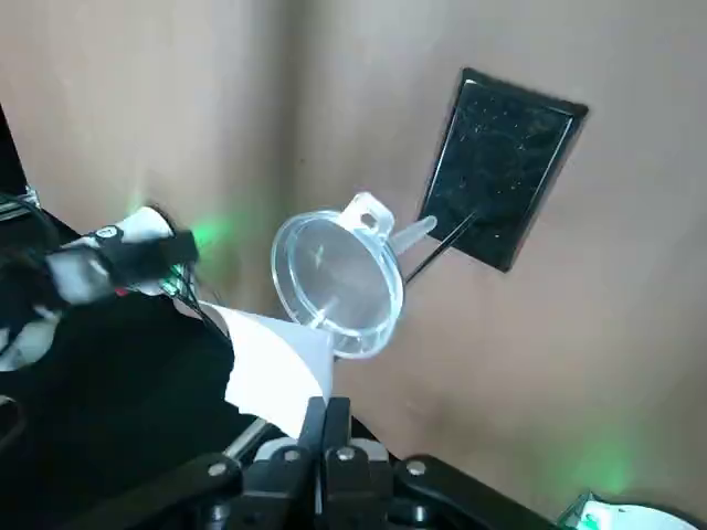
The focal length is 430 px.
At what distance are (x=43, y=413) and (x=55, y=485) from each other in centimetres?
14.5

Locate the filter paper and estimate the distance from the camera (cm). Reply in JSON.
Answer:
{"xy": [276, 364], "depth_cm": 17.8}

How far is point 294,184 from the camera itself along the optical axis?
2.218ft

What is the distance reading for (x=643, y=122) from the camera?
15.74 inches

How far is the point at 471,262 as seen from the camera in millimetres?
563

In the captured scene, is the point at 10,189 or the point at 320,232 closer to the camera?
the point at 320,232

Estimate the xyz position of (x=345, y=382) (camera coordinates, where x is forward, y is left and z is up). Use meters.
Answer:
(0.825, 0.019, -0.224)

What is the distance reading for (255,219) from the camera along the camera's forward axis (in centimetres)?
76.1

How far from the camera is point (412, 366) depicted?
27.78 inches

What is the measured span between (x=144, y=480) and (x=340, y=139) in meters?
0.69

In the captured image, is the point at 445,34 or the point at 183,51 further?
the point at 183,51

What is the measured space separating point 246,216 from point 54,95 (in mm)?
606

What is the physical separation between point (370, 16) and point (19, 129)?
1130 millimetres

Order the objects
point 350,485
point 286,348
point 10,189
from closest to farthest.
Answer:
1. point 350,485
2. point 286,348
3. point 10,189

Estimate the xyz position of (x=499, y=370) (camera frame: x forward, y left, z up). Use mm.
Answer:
(614, -209, -149)

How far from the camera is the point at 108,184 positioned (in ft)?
3.30

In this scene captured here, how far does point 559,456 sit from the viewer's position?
623mm

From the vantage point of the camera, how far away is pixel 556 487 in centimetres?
65.1
